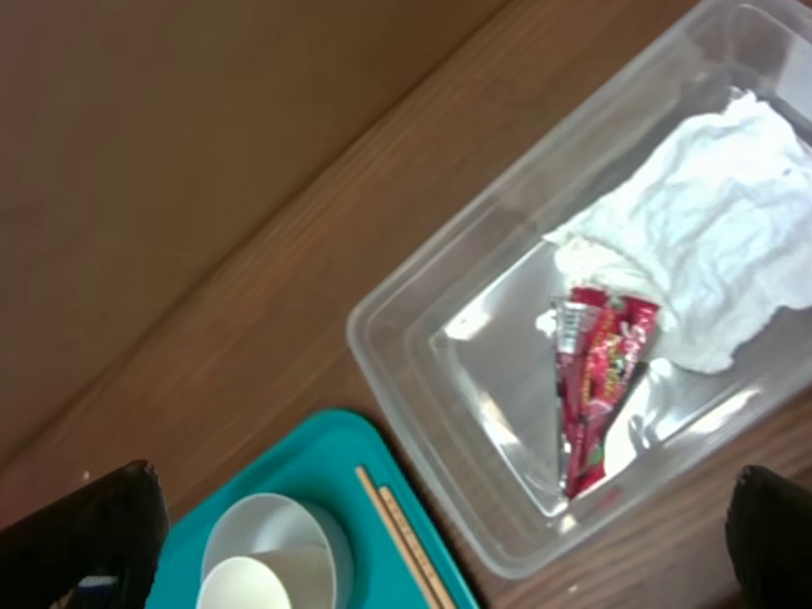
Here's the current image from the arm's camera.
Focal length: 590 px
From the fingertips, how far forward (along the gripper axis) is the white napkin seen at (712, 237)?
28.0 centimeters from the fingertips.
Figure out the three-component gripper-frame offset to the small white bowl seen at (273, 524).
Head 14.0 centimeters to the left, 30.9 centimeters down and 27.9 centimeters forward.
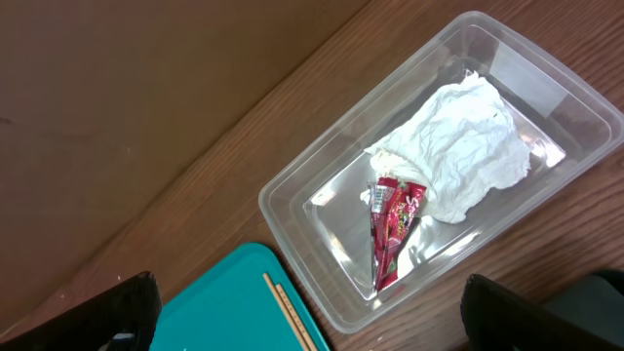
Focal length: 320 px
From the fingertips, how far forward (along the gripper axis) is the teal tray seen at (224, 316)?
27.6 centimeters from the fingertips.
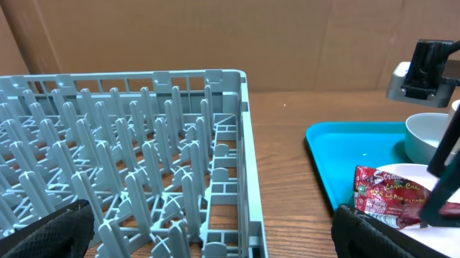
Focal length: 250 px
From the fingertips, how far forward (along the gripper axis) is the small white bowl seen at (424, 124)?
27.2 centimeters from the fingertips.
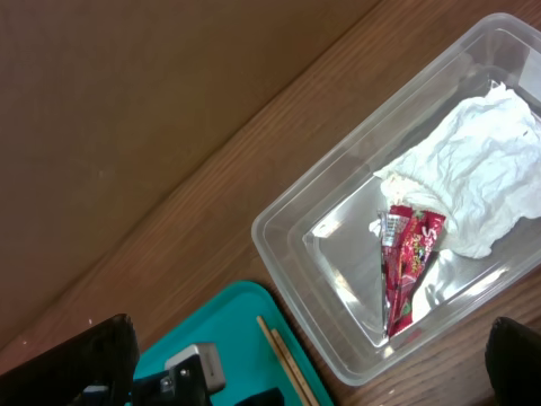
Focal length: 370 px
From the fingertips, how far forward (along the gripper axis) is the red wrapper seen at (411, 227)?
25.0 centimeters from the fingertips.
